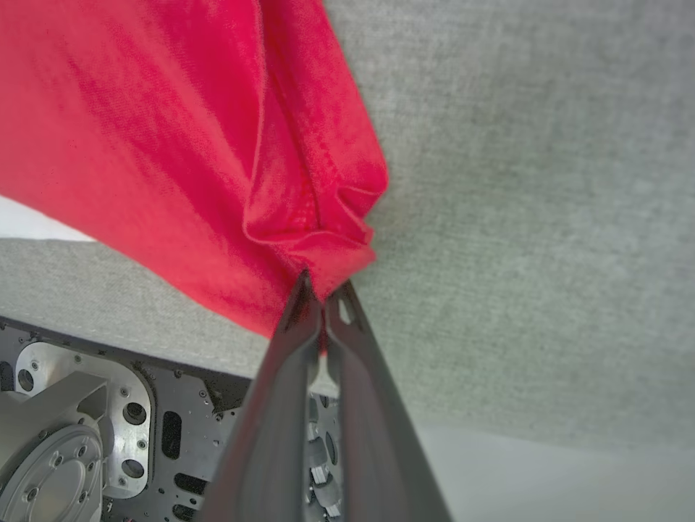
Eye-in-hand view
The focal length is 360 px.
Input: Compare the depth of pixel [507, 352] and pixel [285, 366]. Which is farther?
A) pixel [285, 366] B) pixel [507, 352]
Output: B) pixel [507, 352]
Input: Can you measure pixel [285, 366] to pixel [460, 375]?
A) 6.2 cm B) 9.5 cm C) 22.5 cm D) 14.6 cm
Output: A) 6.2 cm
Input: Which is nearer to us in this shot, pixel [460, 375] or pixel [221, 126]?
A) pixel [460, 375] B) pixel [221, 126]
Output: B) pixel [221, 126]
